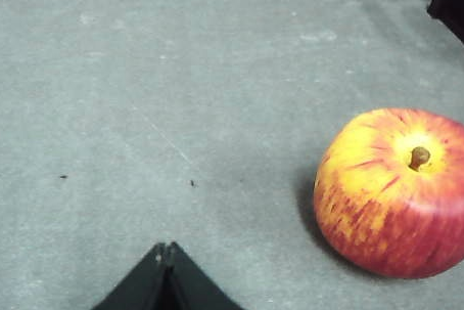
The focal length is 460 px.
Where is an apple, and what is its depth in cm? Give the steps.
Location: (400, 189)
Endpoints: (399, 108), (399, 277)
Apparent size = 277 - 108 = 169 px
Actual size ≈ 7.3 cm
Depth = focal length × actual size / apparent size = 460 × 7.3 / 169 = 19.9 cm
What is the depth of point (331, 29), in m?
0.408
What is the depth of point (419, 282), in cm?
22.0
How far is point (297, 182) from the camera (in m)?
0.266
